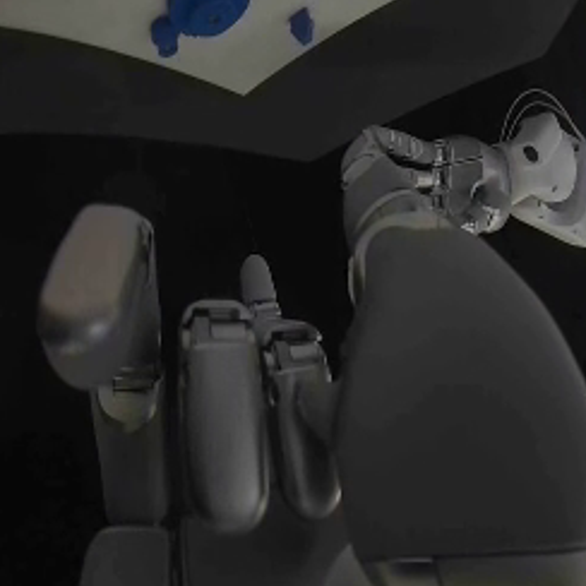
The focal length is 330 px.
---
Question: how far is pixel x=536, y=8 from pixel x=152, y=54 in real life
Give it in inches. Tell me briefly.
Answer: Roughly 19.3 inches.

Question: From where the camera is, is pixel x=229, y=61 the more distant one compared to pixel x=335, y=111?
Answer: no

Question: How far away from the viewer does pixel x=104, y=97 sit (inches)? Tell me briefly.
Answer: That's 10.5 inches.

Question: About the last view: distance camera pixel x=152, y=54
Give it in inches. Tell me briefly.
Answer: 9.5 inches from the camera.

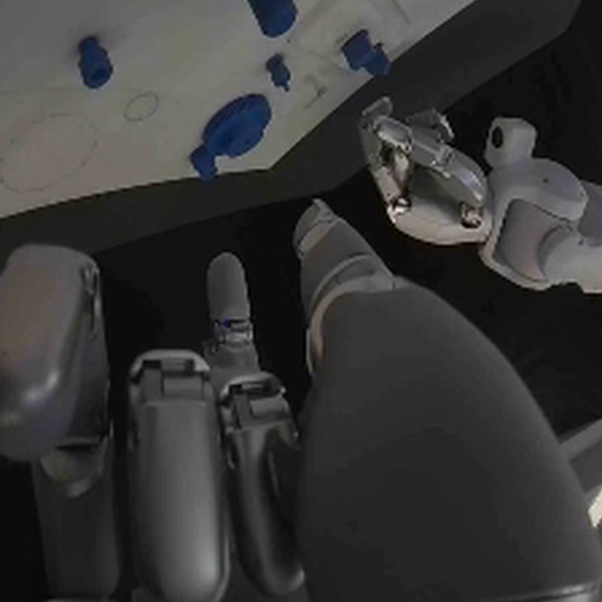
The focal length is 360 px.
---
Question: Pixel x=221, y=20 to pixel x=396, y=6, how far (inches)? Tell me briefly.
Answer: Close to 6.2 inches.

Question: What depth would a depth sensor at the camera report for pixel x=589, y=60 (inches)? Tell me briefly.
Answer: Maybe 37.2 inches.

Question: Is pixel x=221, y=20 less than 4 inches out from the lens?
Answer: no

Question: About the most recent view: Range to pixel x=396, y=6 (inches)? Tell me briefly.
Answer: Looks like 9.8 inches.

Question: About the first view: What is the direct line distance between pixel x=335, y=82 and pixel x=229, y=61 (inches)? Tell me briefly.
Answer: Best guess: 7.4 inches.

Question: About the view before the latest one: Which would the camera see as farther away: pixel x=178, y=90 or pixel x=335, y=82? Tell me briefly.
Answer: That would be pixel x=335, y=82.

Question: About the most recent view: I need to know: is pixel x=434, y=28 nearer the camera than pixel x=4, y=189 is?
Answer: no

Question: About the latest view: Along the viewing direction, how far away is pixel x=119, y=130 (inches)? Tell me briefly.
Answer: Around 8.5 inches.

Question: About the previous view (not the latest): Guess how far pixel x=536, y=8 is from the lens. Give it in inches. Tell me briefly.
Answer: 11.7 inches from the camera.

